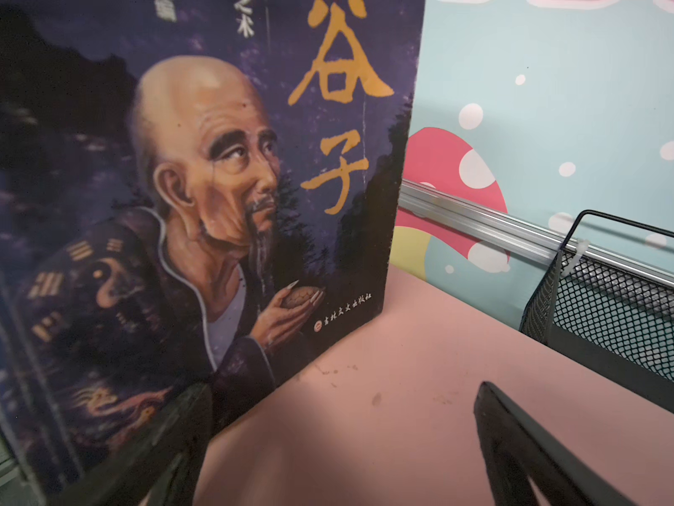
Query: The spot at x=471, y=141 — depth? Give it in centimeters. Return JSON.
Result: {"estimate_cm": 34.6}
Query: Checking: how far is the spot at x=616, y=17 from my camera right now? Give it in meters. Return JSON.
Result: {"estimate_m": 0.247}
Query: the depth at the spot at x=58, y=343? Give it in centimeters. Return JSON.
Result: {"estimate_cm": 7.4}
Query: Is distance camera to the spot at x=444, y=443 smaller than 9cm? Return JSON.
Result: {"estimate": false}
